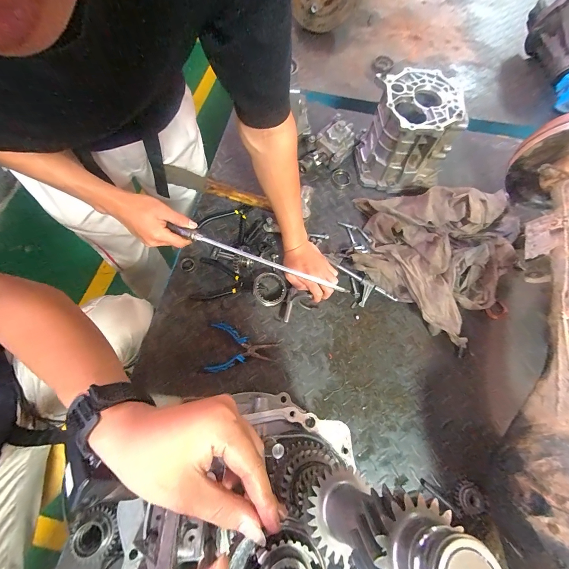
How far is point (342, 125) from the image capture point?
2.247ft

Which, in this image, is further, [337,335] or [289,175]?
[337,335]

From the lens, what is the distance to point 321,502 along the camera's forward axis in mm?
204

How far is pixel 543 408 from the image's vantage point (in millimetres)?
430

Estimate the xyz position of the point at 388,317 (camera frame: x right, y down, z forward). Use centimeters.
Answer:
(22.8, 7.1, 59.3)

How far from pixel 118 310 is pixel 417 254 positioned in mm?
645

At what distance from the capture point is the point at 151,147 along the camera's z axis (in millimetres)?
557

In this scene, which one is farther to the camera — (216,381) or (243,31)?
(216,381)

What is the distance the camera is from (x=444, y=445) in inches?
19.87

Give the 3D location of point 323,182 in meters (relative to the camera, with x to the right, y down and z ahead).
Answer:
(0.103, -0.270, 0.717)

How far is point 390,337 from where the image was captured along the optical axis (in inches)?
22.74

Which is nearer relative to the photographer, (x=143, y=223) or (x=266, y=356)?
(x=143, y=223)

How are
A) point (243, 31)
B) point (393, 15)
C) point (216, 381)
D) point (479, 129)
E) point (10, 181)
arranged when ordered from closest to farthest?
point (243, 31)
point (216, 381)
point (479, 129)
point (393, 15)
point (10, 181)

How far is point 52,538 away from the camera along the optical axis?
1.005 metres

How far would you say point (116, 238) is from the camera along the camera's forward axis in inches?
26.14

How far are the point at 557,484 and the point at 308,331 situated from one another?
402mm

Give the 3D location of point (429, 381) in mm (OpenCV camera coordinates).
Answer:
(297, 198, 554)

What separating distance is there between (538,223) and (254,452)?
73.0 centimetres

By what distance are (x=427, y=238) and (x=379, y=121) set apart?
298 millimetres

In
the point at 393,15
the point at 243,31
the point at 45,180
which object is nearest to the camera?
the point at 243,31

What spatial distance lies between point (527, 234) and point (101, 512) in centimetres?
95.1

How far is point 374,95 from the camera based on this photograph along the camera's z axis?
84.2 centimetres

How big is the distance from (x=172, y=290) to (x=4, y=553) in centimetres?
54.9
